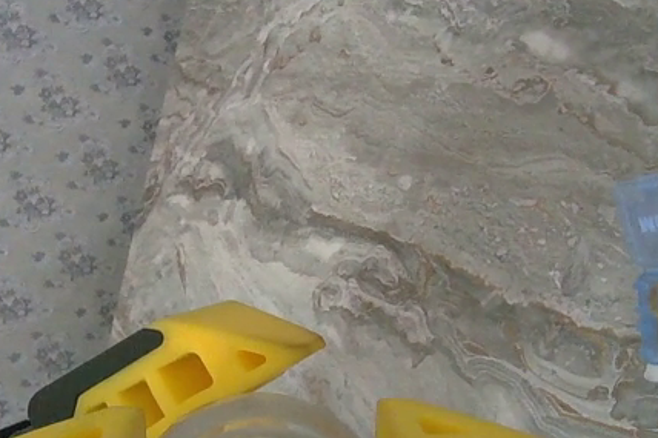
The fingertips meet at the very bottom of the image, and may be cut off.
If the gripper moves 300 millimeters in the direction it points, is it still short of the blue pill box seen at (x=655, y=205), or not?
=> no
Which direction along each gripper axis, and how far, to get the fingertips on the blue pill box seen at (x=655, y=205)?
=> 183 millimeters right, 45 millimeters down, 174 millimeters forward
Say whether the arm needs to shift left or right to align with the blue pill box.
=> right
